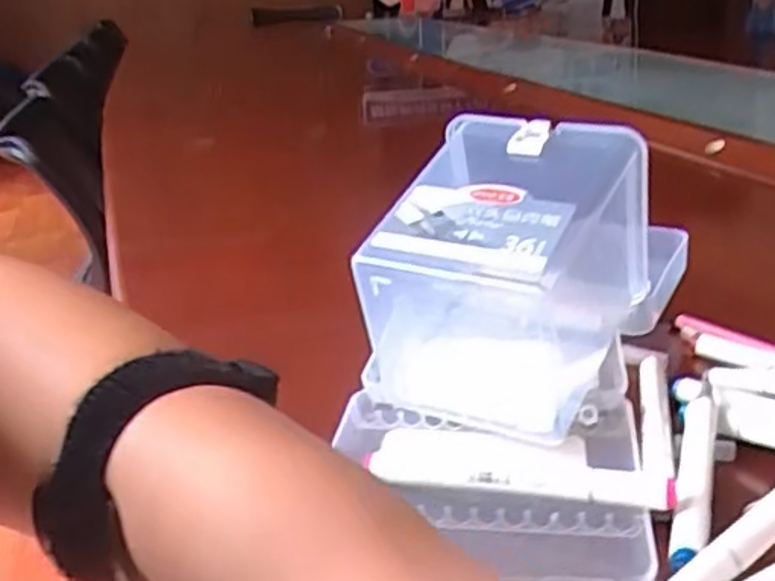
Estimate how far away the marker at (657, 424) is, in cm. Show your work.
Opposite edges: (648, 356), (662, 512)
Actual size across the view ≈ 8.3 cm
Apparent size = √((662 - 648)² + (512 - 356)²) = 157 px
Focal length ≈ 860 px
Depth = focal length × actual size / apparent size = 860 × 8.3 / 157 = 45.5 cm
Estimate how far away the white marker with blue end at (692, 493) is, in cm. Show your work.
Opposite edges: (702, 395), (682, 566)
Actual size across the view ≈ 8.1 cm
Apparent size = √((702 - 682)² + (566 - 395)²) = 172 px
Depth = focal length × actual size / apparent size = 860 × 8.1 / 172 = 40.5 cm
